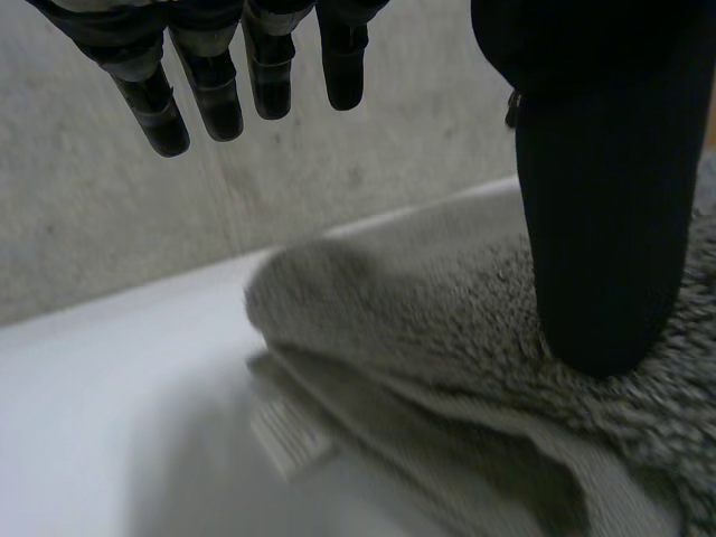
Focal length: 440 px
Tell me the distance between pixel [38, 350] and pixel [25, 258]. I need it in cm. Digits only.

14.3

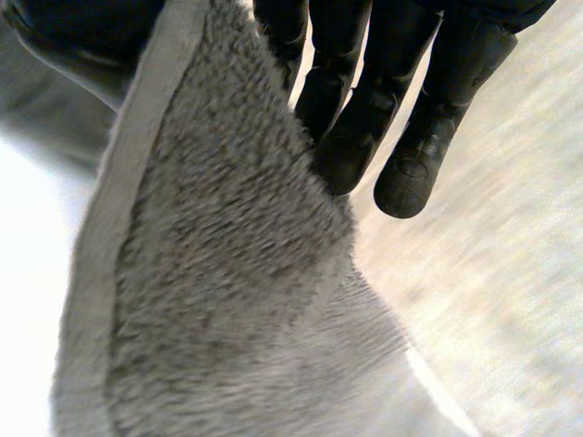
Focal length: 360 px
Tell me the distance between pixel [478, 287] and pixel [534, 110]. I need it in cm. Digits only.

27.8

